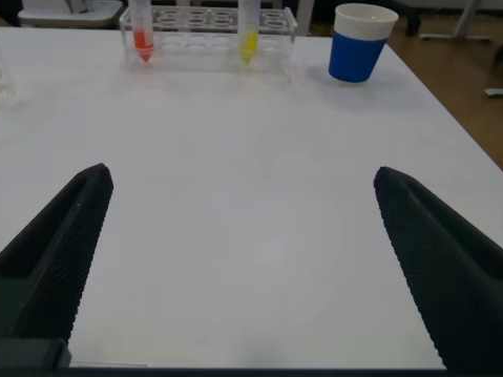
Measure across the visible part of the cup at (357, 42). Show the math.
Real size: about 6.4 cm
Opposite edges: (333, 39), (382, 46)
Size in the image = sqrt((382 - 333)^2 + (46 - 39)^2) = 49 px
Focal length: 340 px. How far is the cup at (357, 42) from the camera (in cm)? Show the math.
Depth = focal length * real size / size in the image = 340 * 6.4 / 49 = 44.4 cm
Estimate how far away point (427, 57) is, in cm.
241.7
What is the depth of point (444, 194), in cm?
32.8
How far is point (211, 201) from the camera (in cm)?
31.6
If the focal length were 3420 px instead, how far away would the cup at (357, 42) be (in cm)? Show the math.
Depth = focal length * real size / size in the image = 3420 * 6.4 / 49 = 446.7 cm
